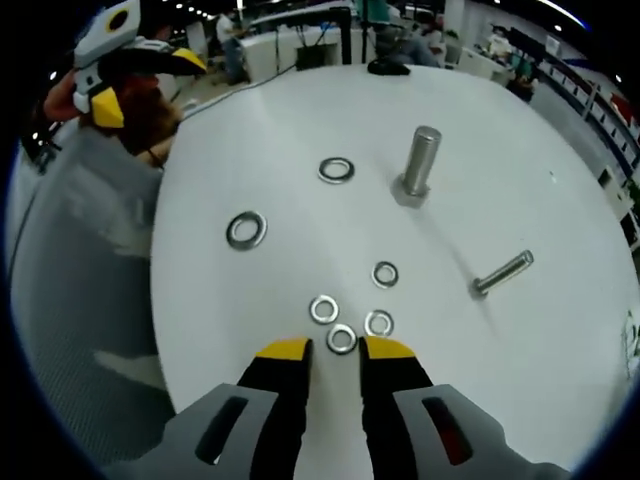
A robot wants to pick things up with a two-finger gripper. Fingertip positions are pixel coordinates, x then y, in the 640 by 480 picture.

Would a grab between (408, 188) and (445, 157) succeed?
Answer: Yes

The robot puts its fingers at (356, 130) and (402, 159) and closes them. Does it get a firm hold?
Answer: No

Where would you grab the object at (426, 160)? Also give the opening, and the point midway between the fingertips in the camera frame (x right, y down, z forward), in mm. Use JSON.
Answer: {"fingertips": [[396, 151], [442, 180]], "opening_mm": 43, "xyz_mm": [69, -60, 142]}

